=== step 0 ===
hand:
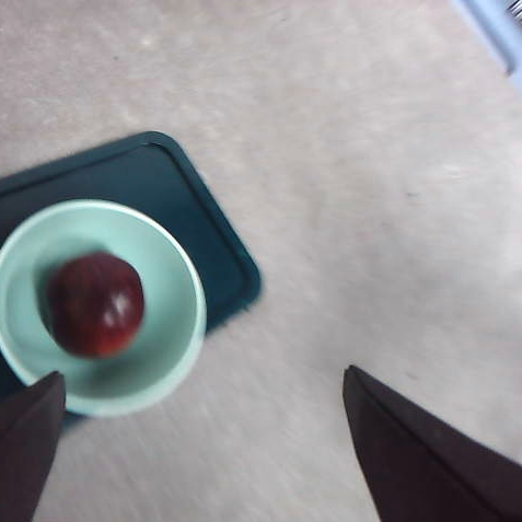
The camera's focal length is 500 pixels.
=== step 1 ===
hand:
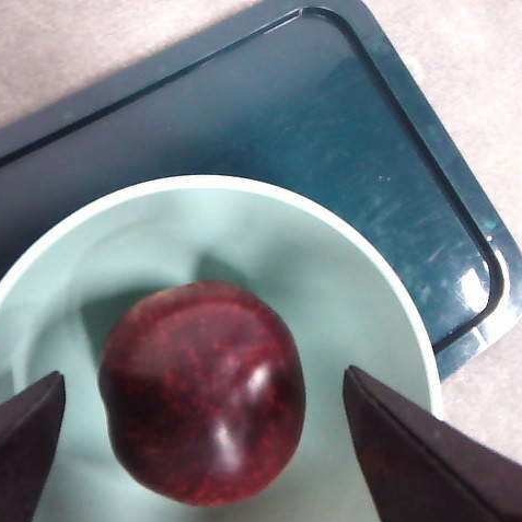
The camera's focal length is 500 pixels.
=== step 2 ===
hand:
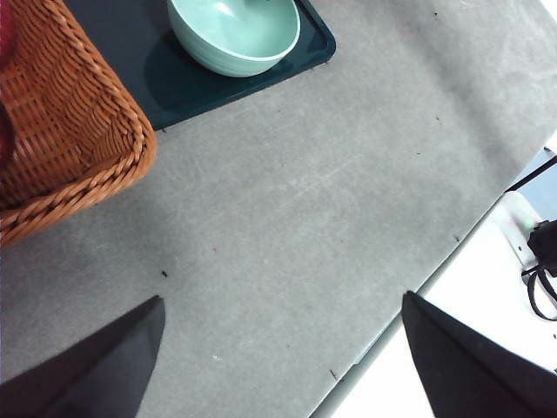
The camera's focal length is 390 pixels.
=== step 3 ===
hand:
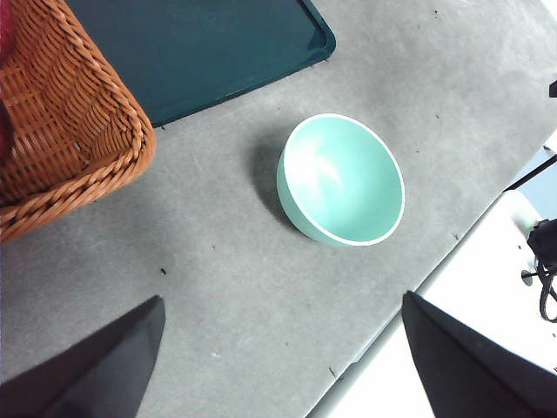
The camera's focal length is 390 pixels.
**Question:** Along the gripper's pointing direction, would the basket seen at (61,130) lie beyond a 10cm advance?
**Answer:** Yes

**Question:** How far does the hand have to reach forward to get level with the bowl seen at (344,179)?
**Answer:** 27.7cm

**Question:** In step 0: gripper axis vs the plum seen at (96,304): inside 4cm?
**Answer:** No

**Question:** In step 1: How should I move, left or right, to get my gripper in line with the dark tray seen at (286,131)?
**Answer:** Right

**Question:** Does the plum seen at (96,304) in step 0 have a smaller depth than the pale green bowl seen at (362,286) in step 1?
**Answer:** No

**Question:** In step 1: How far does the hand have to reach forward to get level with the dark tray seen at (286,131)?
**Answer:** 10.0cm

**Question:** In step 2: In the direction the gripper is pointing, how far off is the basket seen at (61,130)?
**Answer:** 18.8cm

